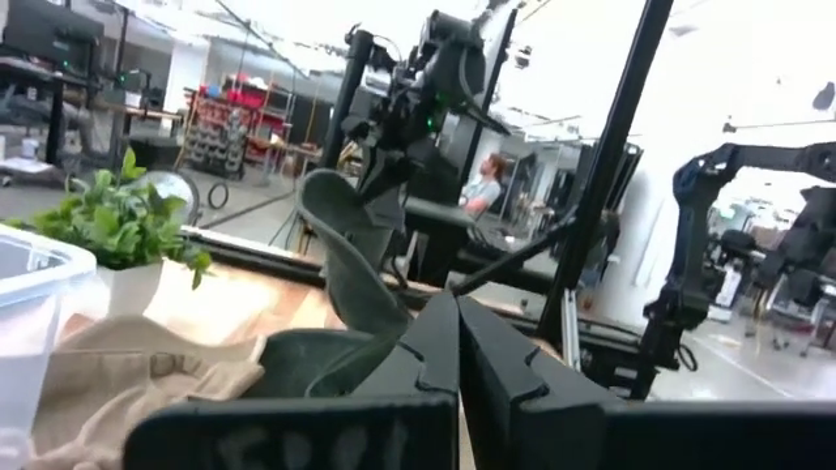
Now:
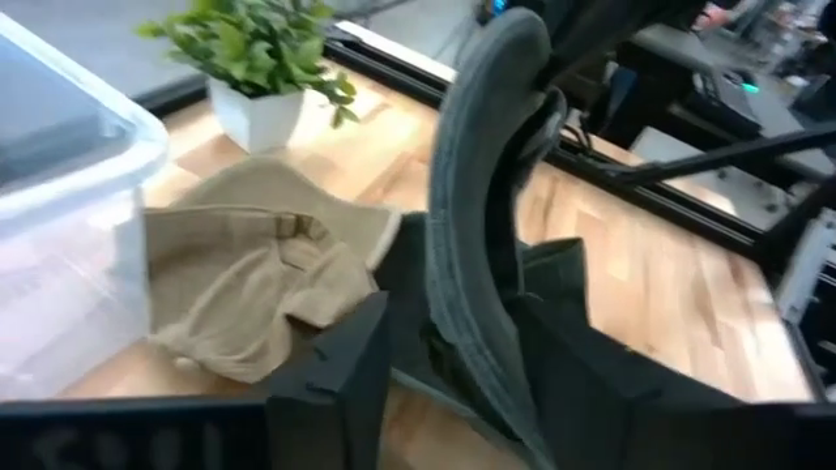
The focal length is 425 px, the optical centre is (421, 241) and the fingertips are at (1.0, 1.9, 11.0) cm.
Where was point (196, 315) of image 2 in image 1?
[87, 432]
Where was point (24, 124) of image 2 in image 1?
out of view
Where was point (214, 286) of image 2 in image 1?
[98, 414]
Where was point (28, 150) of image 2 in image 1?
out of view
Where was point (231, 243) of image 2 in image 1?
[108, 382]
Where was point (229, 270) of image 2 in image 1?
[109, 403]
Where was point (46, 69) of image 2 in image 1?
out of view
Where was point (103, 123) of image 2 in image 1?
[30, 262]
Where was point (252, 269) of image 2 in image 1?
[131, 402]
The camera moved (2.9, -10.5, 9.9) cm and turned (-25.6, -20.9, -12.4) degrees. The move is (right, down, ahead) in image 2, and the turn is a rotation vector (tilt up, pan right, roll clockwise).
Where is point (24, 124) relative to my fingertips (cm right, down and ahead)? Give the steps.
Match in image 1: out of view, so can't triangulate
Depth by eye ≈ 22.1 cm
Right of the camera ≈ -20.9 cm
Down from the camera ≈ -6.2 cm
From the fingertips = (right, down, depth) − fingertips = (-20.9, -6.2, 22.1) − (1.0, 1.9, 11.0) = (-21.9, -8.1, 11.1) cm
If I closed now, would that point be between the fingertips? no
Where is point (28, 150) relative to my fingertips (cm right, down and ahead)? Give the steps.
Match in image 1: out of view, so can't triangulate
Depth by eye ≈ 22.9 cm
Right of the camera ≈ -21.5 cm
Down from the camera ≈ -5.0 cm
From the fingertips = (right, down, depth) − fingertips = (-21.5, -5.0, 22.9) − (1.0, 1.9, 11.0) = (-22.5, -6.9, 11.9) cm
If I closed now, would that point be between the fingertips? no
